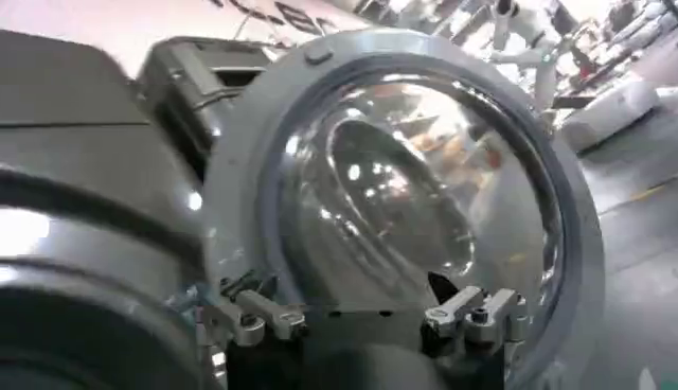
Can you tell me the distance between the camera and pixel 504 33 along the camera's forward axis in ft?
8.506

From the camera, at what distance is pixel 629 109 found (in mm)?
2360

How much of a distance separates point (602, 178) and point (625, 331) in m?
1.354

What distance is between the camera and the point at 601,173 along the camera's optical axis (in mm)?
1957

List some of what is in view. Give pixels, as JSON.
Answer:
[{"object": "door", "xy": [425, 170]}]

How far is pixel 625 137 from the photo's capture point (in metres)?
2.269

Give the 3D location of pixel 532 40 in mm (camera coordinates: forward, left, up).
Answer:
(2661, -1475, 1217)

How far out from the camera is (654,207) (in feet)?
4.067

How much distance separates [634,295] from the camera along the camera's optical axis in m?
0.907

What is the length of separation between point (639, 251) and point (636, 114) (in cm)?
184.1

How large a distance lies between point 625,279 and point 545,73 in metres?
2.074

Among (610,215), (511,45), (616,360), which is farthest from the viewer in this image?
(511,45)

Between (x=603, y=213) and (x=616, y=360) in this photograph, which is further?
(x=603, y=213)

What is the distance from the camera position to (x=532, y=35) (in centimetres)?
264.0

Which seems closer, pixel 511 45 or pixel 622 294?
pixel 622 294

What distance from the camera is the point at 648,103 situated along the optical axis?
2352 mm

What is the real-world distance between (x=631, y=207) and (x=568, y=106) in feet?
5.578

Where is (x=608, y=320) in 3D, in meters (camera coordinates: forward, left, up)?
(0.888, -0.688, -0.310)
